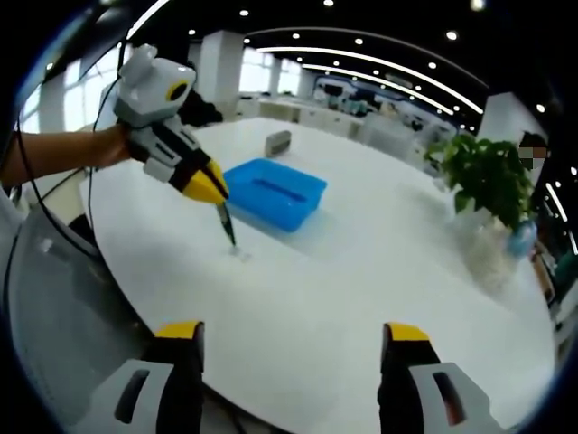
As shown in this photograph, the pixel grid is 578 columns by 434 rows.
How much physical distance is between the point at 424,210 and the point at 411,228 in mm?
163

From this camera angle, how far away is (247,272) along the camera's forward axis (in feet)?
0.794

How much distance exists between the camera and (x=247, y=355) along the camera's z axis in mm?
162

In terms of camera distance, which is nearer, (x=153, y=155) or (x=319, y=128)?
(x=153, y=155)

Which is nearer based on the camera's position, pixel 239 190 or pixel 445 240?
pixel 239 190

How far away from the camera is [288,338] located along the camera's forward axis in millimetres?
184

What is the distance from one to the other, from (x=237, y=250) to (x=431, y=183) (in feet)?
3.019

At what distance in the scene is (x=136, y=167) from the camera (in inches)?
17.13

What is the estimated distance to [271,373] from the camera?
151mm

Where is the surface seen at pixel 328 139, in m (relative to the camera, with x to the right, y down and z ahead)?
(0.184, -0.449, 0.868)

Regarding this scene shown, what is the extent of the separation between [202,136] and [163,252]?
66.1cm

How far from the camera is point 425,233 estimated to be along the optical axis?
1.252 ft

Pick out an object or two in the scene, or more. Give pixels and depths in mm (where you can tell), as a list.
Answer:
- tweezers [224,223]: 232 mm
- washers [239,256]: 260 mm
- blue container [272,192]

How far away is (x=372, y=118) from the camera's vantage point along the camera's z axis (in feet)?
4.346

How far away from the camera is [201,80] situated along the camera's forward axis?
214.3 cm

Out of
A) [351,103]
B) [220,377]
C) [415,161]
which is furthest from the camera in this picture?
[351,103]

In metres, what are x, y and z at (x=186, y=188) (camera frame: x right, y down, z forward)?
(-0.109, -0.043, 0.174)

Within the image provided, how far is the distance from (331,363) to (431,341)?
0.519 ft
